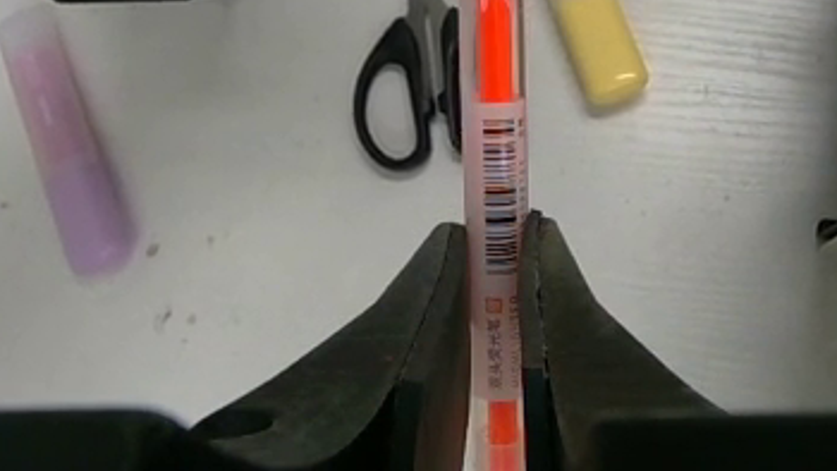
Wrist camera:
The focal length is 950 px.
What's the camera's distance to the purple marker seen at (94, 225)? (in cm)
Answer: 36.5cm
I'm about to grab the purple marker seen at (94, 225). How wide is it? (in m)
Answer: 0.026m
